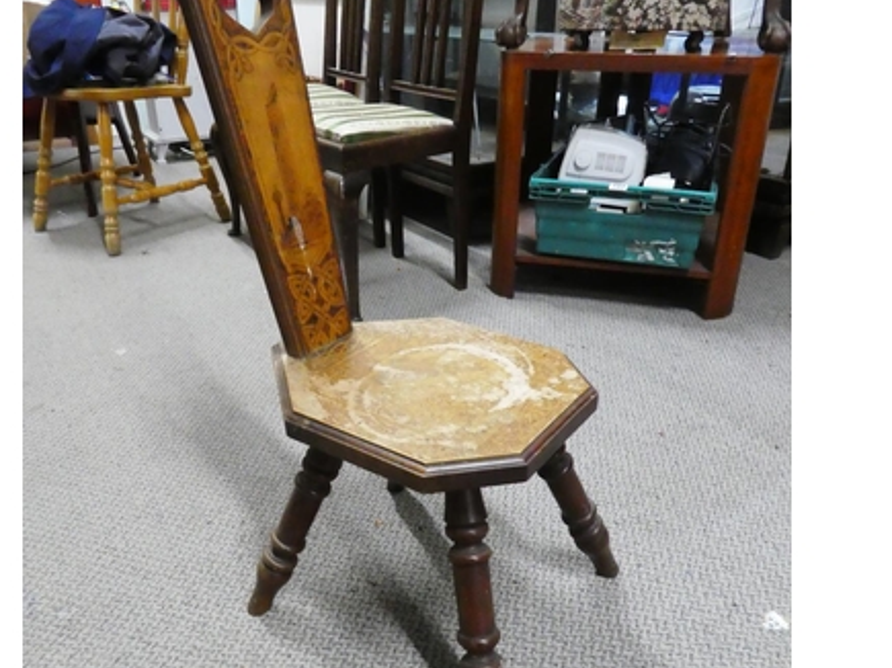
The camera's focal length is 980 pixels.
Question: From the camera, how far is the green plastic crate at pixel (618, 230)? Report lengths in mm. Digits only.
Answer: 1887

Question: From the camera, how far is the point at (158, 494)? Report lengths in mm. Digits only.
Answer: 1453

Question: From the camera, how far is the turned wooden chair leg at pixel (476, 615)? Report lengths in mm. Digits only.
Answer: 1102

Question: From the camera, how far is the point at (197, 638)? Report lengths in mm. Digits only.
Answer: 1240

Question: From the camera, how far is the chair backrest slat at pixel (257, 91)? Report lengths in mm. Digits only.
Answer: 1130

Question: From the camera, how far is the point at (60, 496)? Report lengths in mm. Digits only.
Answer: 1447

